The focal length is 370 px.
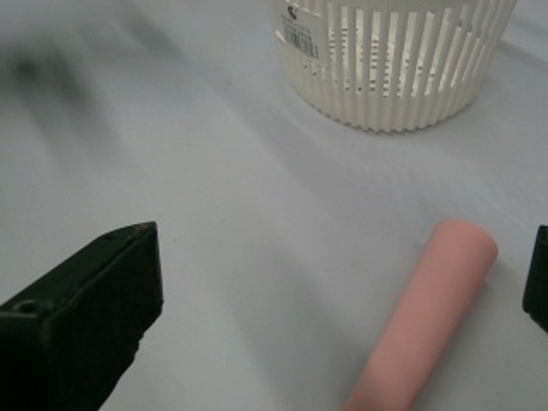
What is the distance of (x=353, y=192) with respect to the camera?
0.699ft

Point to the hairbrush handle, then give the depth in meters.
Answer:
(427, 326), 0.141 meters

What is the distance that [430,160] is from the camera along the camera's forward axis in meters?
0.22

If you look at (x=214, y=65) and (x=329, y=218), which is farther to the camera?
(x=214, y=65)

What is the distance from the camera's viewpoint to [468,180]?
204mm

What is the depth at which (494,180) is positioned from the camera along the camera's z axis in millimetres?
202

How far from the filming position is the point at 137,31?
14.08 inches

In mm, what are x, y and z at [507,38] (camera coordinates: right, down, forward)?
(179, -128, 270)

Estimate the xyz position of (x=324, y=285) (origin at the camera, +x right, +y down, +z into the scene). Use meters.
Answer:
(0.025, 0.040, 0.185)

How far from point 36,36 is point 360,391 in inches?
16.87

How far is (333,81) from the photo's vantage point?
215 millimetres

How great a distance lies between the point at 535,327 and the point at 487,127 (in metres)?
0.13

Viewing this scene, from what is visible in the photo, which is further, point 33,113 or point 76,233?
point 33,113

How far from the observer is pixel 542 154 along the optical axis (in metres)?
0.21

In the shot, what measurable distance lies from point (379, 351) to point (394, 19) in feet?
0.52

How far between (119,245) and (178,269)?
13.4cm

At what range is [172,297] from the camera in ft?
0.64
